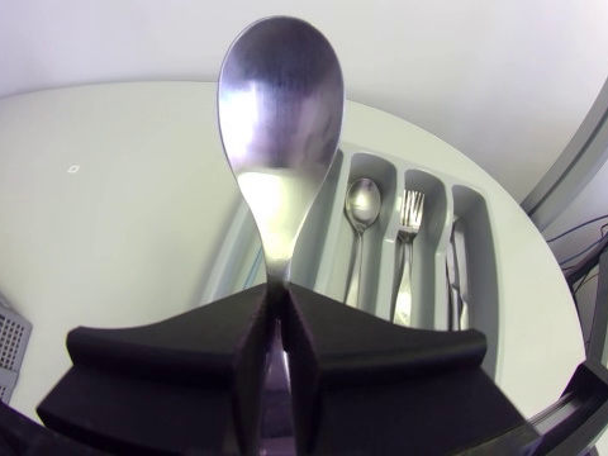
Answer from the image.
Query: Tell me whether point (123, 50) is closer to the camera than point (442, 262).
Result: Nope.
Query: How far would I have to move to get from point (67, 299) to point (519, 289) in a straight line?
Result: 0.563 metres.
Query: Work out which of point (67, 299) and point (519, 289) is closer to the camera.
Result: Point (67, 299).
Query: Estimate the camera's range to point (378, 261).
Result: 0.289 metres.
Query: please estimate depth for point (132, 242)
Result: 0.277 metres.
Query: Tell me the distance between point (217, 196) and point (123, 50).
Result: 0.429 metres.
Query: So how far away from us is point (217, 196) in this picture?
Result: 0.330 metres.
